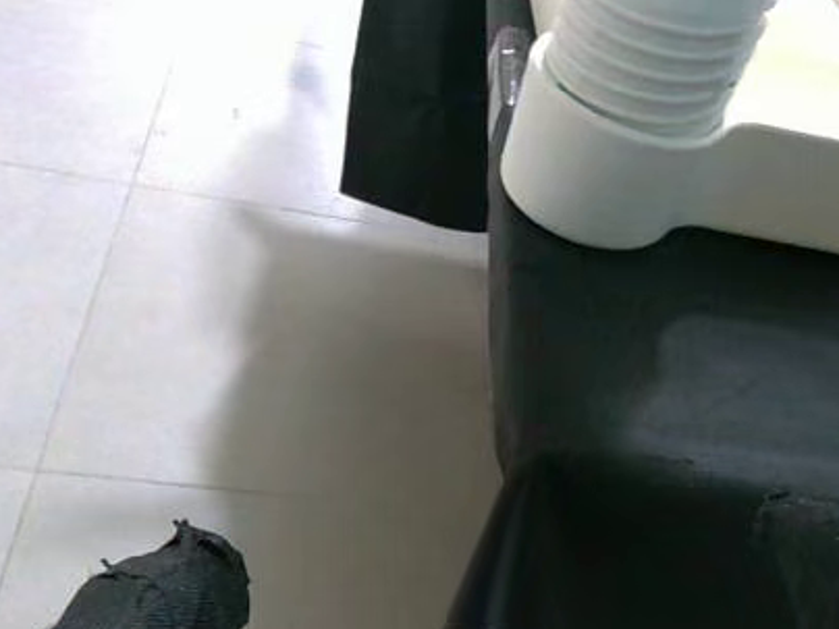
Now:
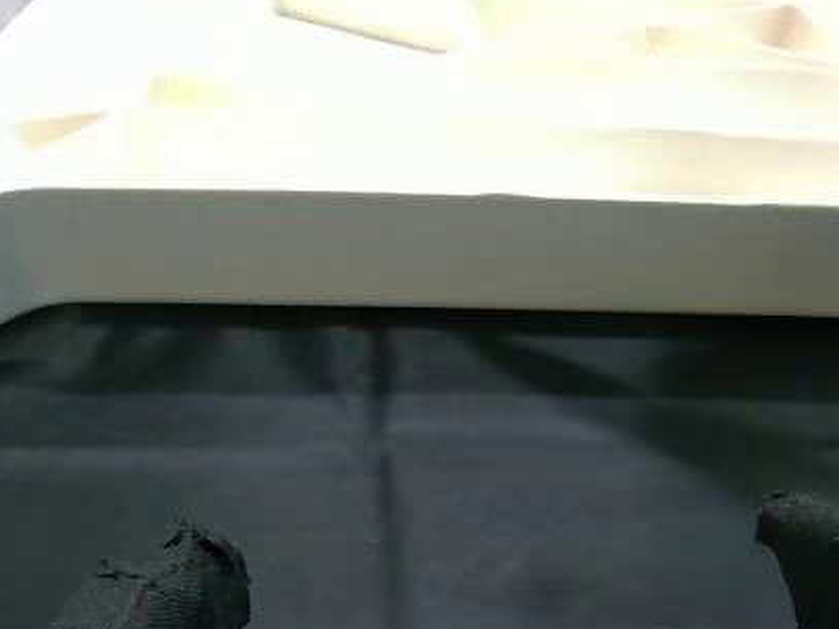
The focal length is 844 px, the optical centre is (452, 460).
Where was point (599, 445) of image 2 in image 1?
out of view
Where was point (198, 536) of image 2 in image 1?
on the gripper
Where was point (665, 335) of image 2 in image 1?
out of view
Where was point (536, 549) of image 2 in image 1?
out of view
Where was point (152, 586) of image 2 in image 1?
on the gripper
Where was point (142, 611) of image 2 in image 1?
on the gripper
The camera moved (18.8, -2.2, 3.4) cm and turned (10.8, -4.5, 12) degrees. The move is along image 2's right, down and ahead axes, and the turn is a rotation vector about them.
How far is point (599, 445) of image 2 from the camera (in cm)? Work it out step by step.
In image 1: out of view, so can't triangulate
Estimated depth ≈ 21.1 cm
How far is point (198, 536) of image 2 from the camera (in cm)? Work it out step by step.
In image 1: it moves with the camera, so can't triangulate
Estimated depth ≈ 9.3 cm
